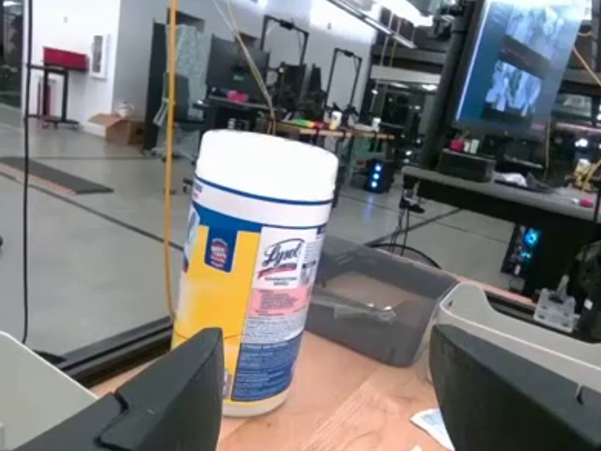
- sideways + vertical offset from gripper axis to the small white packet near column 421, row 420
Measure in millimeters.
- Right by 115 mm, then down by 230 mm
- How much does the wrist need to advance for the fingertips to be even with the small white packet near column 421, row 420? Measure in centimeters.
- 26.5 cm
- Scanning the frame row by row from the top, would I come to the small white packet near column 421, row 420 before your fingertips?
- No
